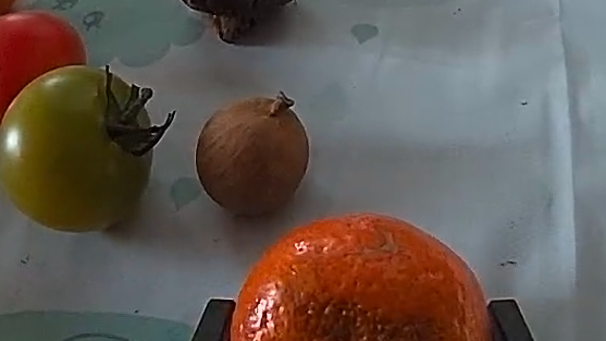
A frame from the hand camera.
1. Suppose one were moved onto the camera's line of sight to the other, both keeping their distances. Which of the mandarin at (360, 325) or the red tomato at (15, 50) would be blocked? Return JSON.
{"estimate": "the red tomato"}
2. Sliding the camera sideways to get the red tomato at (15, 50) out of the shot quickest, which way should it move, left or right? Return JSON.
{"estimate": "right"}
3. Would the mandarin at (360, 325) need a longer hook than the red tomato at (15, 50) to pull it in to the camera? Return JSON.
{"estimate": "no"}
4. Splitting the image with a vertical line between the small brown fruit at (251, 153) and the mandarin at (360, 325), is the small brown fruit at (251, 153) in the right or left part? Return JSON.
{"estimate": "left"}
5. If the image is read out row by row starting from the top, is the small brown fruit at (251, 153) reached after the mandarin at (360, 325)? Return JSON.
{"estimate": "no"}
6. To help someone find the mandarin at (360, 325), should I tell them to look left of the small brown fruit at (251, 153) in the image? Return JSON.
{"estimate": "no"}
